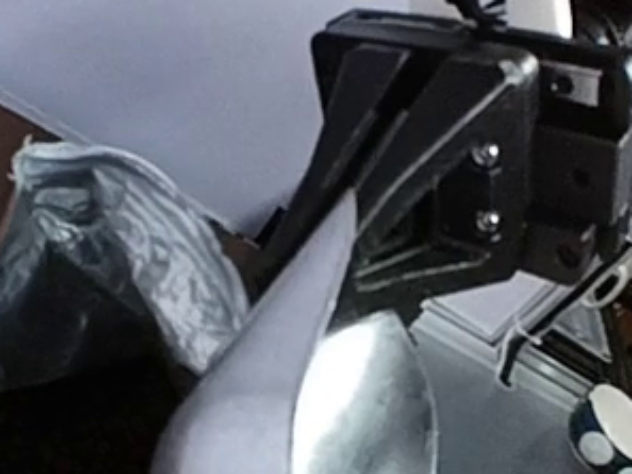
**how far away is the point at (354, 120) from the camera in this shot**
7.2 inches

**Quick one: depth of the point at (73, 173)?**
10.3 inches

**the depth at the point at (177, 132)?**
28.6 inches

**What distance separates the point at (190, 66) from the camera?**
27.0 inches

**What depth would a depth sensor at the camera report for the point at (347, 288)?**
6.4 inches

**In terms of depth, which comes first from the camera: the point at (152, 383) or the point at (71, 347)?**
the point at (71, 347)

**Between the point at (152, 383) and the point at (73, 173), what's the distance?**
5.4 inches

